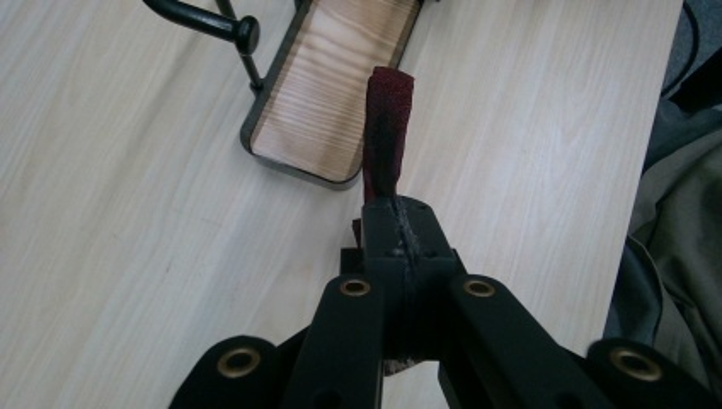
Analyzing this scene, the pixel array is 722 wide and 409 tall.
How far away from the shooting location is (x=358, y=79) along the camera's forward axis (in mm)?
318

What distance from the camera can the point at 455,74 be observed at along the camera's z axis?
1.089 feet

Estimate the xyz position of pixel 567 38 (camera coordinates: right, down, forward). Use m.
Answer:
(0.192, -0.155, 0.341)

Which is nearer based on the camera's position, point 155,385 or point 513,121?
point 155,385

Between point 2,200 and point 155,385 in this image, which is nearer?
point 155,385

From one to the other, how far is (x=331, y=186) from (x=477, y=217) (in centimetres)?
12.4

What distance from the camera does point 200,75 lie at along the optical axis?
0.326 metres

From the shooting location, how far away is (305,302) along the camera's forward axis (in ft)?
0.956

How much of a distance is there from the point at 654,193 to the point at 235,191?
1.349ft

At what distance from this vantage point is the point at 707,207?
1.154 ft

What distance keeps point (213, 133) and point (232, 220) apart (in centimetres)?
7.8

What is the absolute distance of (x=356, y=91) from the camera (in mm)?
316

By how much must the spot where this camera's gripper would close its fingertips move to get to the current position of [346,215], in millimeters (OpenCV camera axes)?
(-22, 1, 192)

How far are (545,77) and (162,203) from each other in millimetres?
351

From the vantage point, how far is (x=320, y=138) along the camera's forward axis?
307mm

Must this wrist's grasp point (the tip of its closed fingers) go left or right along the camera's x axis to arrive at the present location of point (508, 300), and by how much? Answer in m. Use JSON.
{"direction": "right", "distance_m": 0.018}

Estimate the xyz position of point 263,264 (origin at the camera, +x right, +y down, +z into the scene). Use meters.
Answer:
(-0.079, 0.048, 0.296)

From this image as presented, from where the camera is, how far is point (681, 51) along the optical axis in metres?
1.141

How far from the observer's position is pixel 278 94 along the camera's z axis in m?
0.313

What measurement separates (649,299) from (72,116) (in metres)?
0.546

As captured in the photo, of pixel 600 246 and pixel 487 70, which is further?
pixel 487 70

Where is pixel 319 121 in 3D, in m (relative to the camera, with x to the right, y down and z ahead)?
(-0.035, -0.069, 0.310)

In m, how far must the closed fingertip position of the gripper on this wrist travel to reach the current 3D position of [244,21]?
0.088

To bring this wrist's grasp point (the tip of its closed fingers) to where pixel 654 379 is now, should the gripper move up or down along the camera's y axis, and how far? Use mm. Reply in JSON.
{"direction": "down", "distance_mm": 18}

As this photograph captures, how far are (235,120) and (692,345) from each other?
1.508 feet
